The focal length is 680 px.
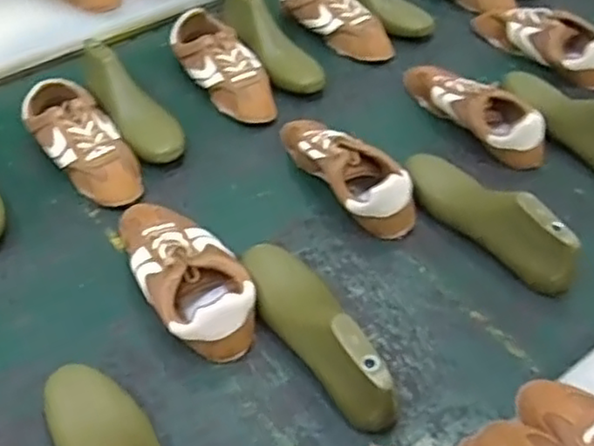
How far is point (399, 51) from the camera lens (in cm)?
114.1

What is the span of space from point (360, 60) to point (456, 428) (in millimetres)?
639

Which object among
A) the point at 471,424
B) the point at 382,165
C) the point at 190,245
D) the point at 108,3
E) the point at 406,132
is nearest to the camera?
the point at 471,424

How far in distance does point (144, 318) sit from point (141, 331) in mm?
16

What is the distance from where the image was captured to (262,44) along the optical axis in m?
1.06

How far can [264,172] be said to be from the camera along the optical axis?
93.5 cm

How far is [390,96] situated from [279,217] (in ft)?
1.00

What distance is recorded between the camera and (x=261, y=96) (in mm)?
997

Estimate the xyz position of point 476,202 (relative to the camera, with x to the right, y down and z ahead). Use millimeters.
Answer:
(211, -24, 812)

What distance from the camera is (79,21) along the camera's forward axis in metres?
1.06

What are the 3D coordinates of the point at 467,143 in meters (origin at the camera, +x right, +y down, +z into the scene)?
(0.240, -0.112, 0.976)

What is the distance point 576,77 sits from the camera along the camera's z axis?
1.09 metres

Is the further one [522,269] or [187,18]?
[187,18]

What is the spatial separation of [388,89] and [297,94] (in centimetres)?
14.4

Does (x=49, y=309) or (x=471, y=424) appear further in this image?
(x=49, y=309)

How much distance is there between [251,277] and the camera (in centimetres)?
75.9

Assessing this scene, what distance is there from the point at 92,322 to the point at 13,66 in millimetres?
477

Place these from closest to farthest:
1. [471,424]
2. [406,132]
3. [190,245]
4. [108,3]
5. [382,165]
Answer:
[471,424], [190,245], [382,165], [406,132], [108,3]

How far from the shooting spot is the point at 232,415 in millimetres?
693

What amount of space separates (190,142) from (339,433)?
481mm

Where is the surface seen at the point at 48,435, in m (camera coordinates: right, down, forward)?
(-0.247, 0.212, 0.671)

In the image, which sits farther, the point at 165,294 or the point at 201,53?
the point at 201,53

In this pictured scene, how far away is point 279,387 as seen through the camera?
2.354 feet
